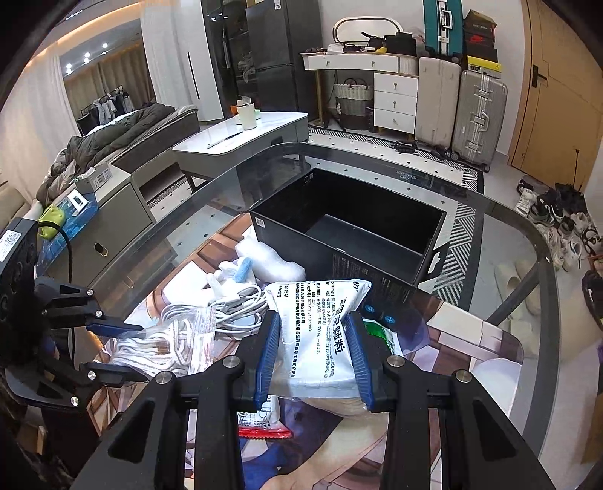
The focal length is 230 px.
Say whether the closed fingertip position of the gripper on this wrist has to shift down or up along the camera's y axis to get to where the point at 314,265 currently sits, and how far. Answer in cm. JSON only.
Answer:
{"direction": "up", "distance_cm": 3.3}

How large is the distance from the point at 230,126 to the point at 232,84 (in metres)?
1.716

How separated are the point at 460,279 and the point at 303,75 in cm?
205.2

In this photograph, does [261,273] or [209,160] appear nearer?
[261,273]

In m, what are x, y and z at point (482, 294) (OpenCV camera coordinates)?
(0.606, 0.121, 0.660)

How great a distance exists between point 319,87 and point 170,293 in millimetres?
2190

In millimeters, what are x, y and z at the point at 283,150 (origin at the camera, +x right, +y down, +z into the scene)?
(-77, -289, 551)

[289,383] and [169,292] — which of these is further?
[169,292]

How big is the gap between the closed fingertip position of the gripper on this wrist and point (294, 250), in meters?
0.100

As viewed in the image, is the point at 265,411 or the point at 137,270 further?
the point at 137,270

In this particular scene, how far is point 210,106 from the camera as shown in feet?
7.967

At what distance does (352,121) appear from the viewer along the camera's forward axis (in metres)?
1.728

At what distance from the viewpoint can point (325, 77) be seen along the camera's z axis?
1755 millimetres

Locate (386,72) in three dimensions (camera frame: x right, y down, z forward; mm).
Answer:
(541, -1381, 1204)

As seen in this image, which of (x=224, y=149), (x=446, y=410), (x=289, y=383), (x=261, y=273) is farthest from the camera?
(x=224, y=149)

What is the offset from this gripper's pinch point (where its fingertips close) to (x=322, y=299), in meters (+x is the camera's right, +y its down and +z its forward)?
(0.005, -0.015, 0.001)

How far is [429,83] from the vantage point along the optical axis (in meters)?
1.081

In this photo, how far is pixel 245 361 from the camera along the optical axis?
0.264ft

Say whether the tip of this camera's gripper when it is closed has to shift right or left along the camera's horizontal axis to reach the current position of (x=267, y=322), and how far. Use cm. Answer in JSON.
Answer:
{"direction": "left", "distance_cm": 2.3}

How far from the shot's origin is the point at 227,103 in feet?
7.427

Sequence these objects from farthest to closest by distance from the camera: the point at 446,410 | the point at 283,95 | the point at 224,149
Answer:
the point at 283,95
the point at 224,149
the point at 446,410

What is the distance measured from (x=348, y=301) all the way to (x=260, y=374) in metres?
0.067

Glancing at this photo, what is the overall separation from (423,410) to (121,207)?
2.593 ft

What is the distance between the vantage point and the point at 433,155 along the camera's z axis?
4.638 feet

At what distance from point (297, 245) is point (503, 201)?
1.489 meters

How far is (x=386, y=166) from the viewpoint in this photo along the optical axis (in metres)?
0.440

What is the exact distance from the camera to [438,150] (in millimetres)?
1407
